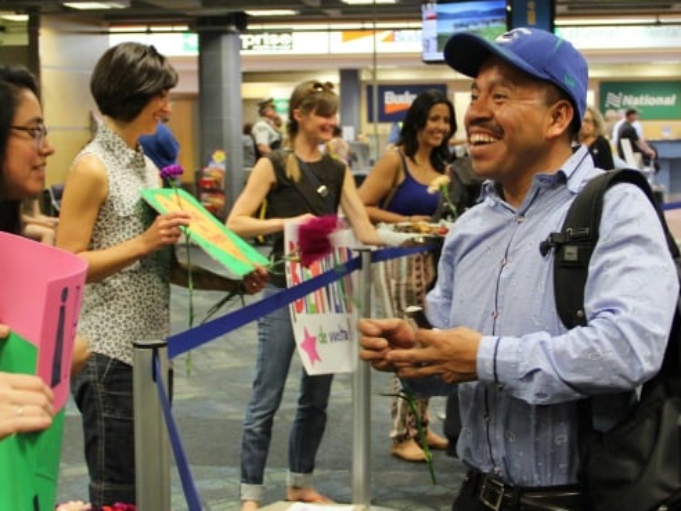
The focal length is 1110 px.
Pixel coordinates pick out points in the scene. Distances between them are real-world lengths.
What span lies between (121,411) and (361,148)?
19.1 m

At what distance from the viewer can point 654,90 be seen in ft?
93.6

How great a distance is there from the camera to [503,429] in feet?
6.61

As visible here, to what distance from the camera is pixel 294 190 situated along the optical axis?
4540 millimetres

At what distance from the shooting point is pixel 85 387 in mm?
2902

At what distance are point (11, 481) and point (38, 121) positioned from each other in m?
1.05

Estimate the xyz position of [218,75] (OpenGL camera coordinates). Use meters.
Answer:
(-1.95, 2.87, -17.72)

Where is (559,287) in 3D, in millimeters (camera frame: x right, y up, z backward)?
(383, -56, -1928)

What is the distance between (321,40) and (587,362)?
25.3m

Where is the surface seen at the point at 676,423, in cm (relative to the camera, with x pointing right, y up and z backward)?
(55, -28, -182)

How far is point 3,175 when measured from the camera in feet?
6.78

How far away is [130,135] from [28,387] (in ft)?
6.57

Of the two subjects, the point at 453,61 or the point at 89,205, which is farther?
the point at 89,205

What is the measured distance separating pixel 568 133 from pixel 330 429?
164 inches

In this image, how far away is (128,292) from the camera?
2.98 meters

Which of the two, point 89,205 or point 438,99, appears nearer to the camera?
point 89,205

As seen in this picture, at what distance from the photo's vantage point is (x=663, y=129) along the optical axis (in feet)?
93.8

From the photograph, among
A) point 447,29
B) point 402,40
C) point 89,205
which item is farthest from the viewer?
point 402,40

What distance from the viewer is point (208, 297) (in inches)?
446

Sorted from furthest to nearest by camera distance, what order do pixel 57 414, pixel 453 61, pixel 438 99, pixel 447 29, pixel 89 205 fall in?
pixel 447 29 > pixel 438 99 > pixel 89 205 > pixel 453 61 > pixel 57 414

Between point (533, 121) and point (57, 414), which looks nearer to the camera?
point (57, 414)

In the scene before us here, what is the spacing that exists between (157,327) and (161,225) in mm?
360

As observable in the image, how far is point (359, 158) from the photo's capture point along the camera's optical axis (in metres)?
21.5
